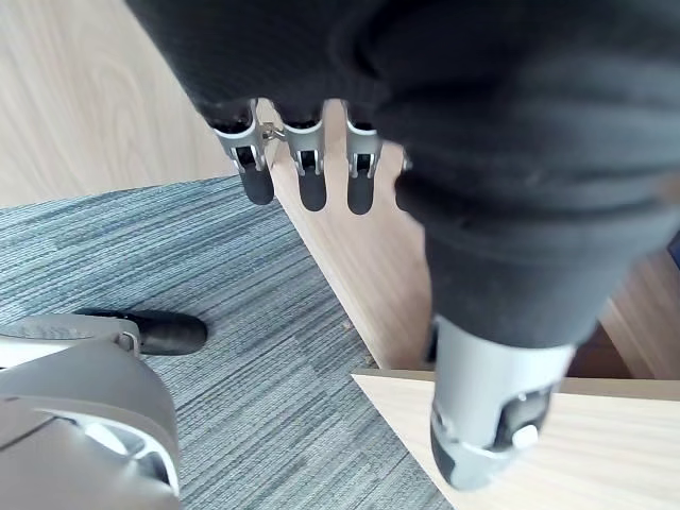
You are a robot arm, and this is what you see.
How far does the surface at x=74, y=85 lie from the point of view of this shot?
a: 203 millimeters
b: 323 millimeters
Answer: b
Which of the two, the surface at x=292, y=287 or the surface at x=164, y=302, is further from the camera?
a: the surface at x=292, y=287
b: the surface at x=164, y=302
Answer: a
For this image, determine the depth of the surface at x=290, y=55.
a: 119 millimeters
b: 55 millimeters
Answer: b
